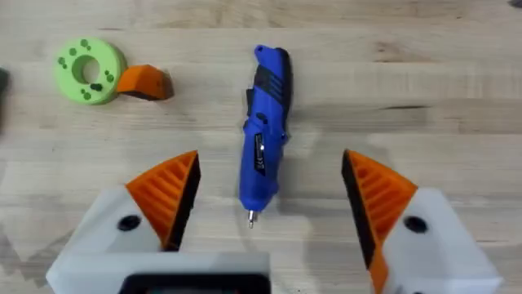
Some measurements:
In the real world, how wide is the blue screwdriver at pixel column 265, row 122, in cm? 5 cm wide.
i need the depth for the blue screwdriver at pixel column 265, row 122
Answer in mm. I'd estimate 356 mm.
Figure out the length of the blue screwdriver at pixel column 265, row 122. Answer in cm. 22 cm end to end.
